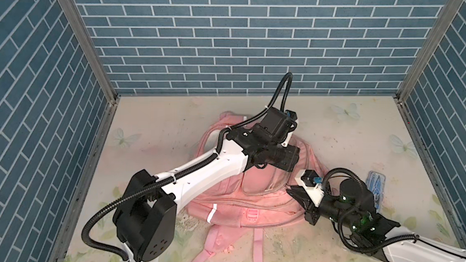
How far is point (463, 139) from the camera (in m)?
0.941
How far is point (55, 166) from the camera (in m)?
0.911
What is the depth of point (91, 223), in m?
0.428
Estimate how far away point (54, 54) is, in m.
0.902
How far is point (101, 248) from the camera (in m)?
0.497
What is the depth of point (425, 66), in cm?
113.0
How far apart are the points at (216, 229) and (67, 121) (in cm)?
57.6
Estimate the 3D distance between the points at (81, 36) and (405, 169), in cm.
119.2
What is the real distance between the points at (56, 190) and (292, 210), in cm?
70.0
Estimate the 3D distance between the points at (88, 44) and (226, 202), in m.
0.722
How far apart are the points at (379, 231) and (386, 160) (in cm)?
47.4
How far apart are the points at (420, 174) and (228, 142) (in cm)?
75.9
